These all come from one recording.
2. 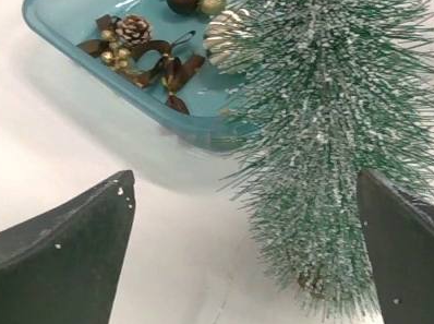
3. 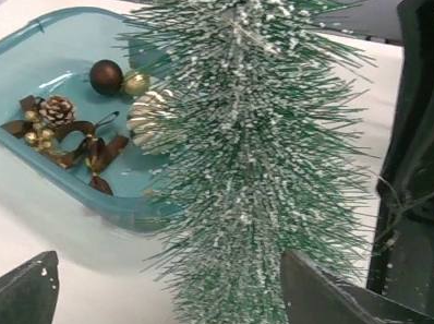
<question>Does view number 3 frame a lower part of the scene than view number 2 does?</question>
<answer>No</answer>
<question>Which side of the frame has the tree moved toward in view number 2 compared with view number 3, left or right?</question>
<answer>Right</answer>
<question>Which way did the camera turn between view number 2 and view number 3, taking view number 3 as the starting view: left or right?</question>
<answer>Left</answer>
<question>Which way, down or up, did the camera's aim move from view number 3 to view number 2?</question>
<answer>Down</answer>
